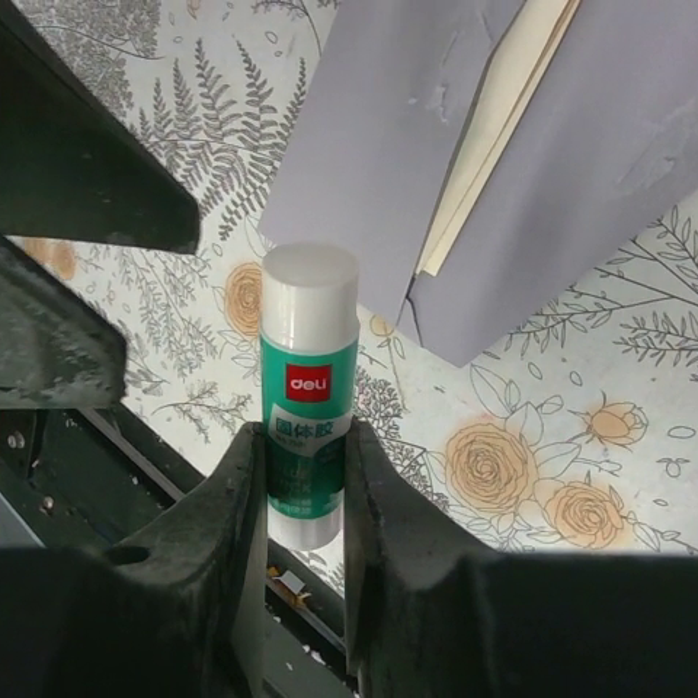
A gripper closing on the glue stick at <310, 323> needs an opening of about 1.8 cm.
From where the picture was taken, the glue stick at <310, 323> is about 11.1 cm away.
